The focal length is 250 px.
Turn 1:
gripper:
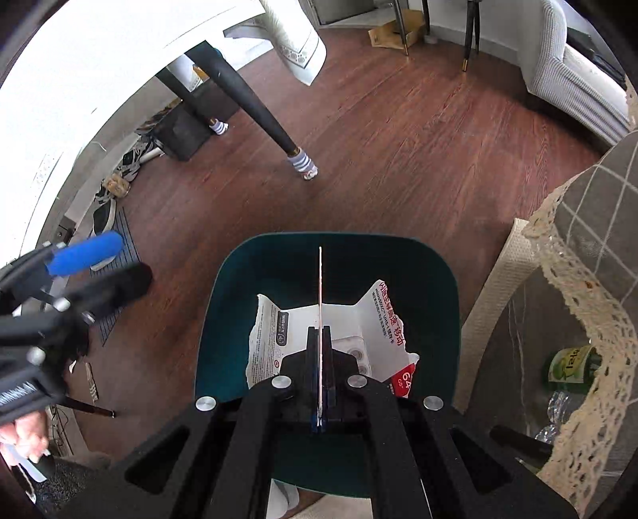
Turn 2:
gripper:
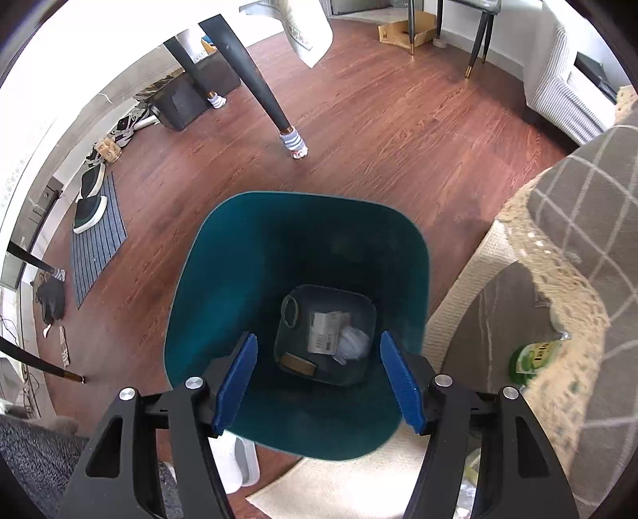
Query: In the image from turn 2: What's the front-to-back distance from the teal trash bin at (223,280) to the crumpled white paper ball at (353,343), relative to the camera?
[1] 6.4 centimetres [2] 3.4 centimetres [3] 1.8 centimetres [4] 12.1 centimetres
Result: 4
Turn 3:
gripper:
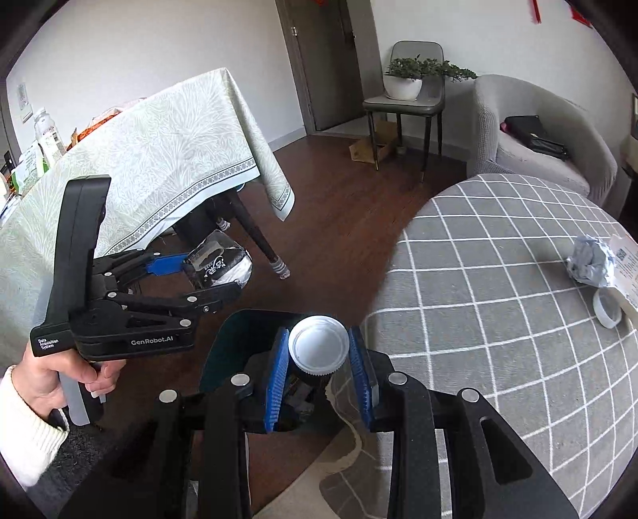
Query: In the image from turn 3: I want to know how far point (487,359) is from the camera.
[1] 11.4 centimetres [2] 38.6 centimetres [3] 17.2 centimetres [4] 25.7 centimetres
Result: 1
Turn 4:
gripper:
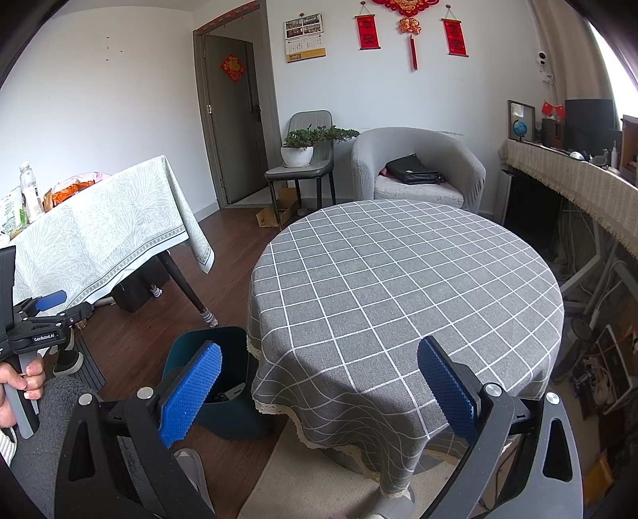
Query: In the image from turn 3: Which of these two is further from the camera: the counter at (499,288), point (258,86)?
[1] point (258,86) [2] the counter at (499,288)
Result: 1
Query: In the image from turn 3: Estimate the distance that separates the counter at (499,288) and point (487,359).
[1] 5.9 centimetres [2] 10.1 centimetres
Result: 1
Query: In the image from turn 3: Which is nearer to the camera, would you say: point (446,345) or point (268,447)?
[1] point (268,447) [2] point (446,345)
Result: 2
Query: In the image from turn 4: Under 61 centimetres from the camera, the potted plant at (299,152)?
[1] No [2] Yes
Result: 1
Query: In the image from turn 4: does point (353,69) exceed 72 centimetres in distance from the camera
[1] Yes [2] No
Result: 1
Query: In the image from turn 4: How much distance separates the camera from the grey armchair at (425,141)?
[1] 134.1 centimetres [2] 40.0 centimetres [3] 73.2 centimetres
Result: 1
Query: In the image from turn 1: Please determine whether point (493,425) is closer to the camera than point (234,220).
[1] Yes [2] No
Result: 1
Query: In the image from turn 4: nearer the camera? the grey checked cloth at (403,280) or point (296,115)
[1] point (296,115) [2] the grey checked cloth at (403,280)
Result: 2
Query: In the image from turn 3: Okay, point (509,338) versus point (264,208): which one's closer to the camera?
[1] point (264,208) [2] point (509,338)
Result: 2
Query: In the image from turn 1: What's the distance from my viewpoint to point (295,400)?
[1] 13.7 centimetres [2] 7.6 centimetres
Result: 2
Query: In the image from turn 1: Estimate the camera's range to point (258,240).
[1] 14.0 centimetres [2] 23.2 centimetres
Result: 2
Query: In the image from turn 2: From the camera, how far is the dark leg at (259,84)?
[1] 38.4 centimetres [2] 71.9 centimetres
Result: 1
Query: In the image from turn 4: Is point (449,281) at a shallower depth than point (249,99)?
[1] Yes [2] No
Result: 1
